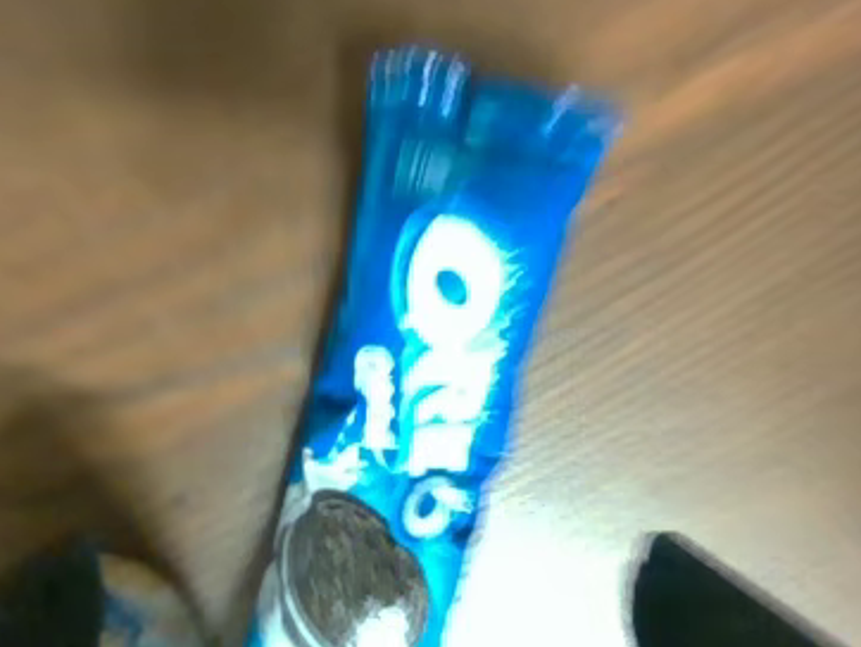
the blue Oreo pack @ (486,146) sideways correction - 3.1 centimeters right
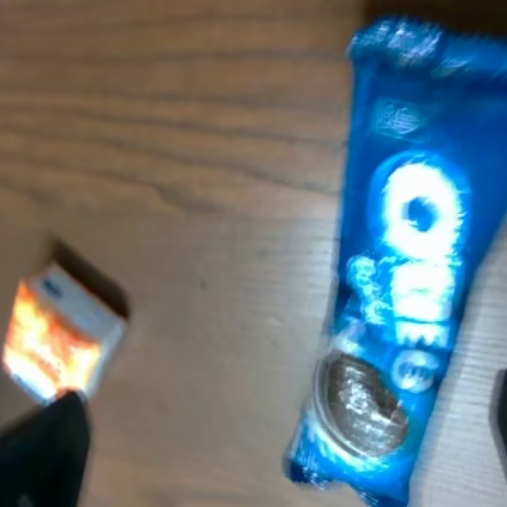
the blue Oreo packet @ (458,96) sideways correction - 4.9 centimeters right
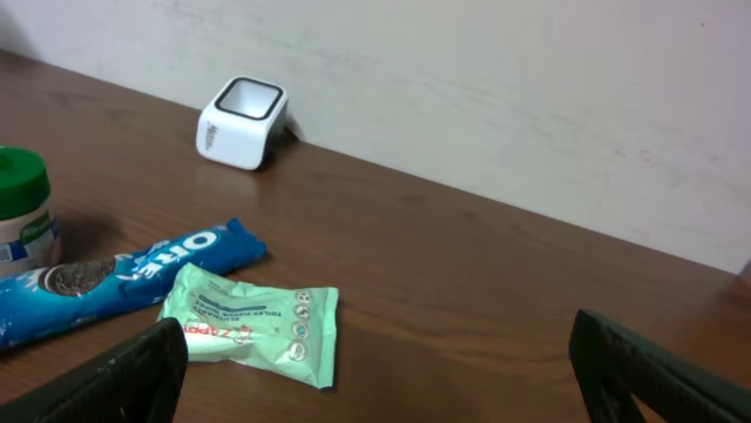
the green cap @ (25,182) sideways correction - 22.6 centimeters left
